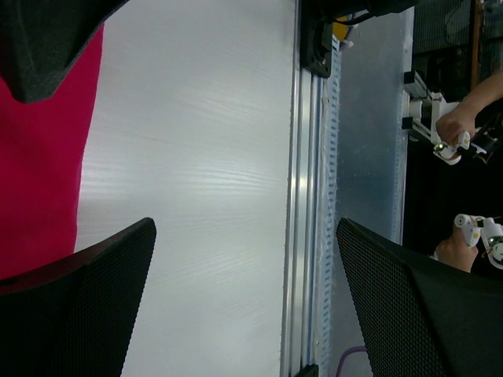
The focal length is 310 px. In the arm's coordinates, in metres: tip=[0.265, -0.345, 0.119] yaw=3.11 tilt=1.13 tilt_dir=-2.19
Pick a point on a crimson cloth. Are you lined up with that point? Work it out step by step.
Crimson cloth: at (44, 133)
Going straight down, the gripper lands at: (131, 213)
Offset right in the image ≈ -0.061 m
Offset up in the image ≈ 0.046 m
Image right, in the arm's axes = (cos(yaw), sin(yaw)) = (cos(3.11), sin(3.11)) = (-1.000, 0.032)
Image up, in the arm's axes = (-sin(yaw), cos(yaw)) = (-0.032, -1.000)
Move = offset right × image right + offset up × image up = -0.061 × (-1.000, 0.032) + 0.046 × (-0.032, -1.000) = (0.060, -0.048) m
Goal = tip + move = (0.265, -0.345) + (0.060, -0.048) = (0.325, -0.393) m
Distance to move = √(0.060² + (-0.048)²) = 0.077 m
Lined up (within 0.02 m)? 0.077 ≥ 0.02, so no
